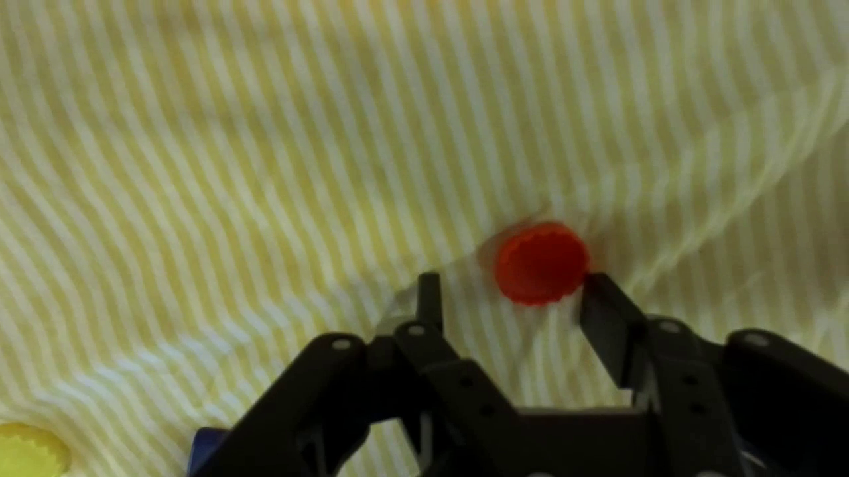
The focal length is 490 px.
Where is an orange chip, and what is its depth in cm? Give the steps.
Position in the image: (541, 264)
Edge pixels: (498, 286), (583, 244)
Size in pixels = √((583 − 498)² + (286 − 244)²) = 95 px
Physical size ≈ 3.1 cm
Distance from the camera = focal length × physical size / size in pixels = 490 × 3.1 / 95 = 16.0 cm
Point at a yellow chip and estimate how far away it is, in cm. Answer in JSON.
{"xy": [30, 452], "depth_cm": 18.4}
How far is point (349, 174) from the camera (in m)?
0.160
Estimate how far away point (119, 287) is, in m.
0.172
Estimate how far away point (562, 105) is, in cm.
14.8
